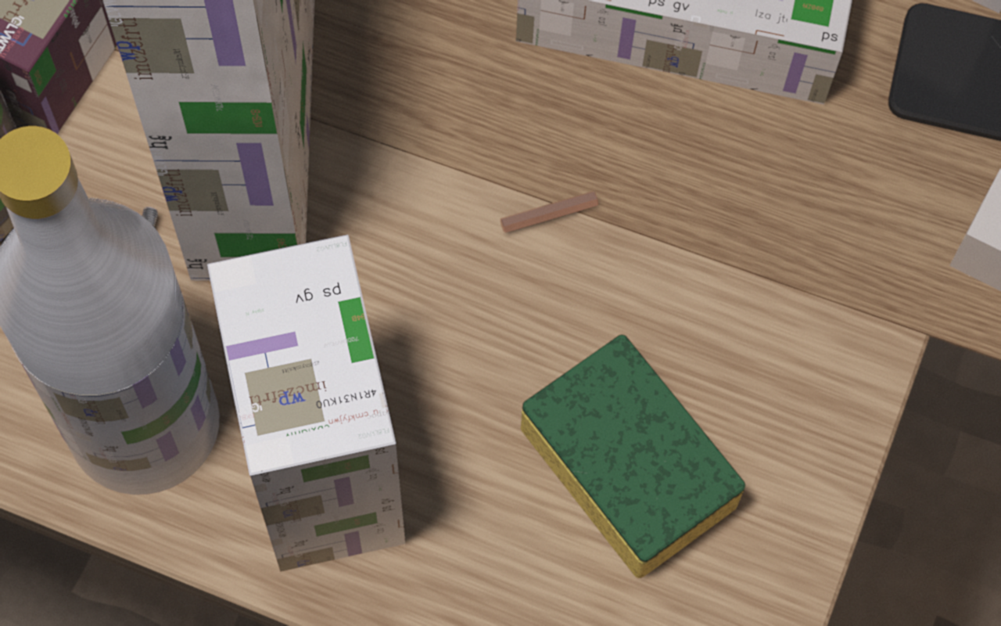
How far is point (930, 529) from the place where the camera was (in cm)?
193.1

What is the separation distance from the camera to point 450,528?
1.056 m

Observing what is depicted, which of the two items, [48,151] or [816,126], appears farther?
[816,126]

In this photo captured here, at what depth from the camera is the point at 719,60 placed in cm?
112.1

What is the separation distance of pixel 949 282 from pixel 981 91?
0.108 meters

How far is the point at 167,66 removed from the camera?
88.2cm

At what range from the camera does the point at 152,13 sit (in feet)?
2.758

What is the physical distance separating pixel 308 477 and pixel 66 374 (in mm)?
111

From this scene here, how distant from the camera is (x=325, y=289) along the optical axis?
36.49 inches

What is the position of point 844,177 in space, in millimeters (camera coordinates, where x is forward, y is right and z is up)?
(1126, 180, 71)

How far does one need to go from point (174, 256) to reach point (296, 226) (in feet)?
0.294

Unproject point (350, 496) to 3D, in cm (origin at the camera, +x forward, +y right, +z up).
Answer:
(95.8, -6.7, -8.1)

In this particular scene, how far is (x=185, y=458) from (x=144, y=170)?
0.170 meters

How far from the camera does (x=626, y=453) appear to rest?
1032 mm

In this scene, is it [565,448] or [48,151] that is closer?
[48,151]

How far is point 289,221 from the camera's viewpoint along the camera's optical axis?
102.8 cm

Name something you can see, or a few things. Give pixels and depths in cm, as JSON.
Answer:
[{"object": "sponge", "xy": [631, 455], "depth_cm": 103.2}, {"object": "box", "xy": [310, 401], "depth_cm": 90.8}]

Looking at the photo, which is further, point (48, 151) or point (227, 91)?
point (227, 91)
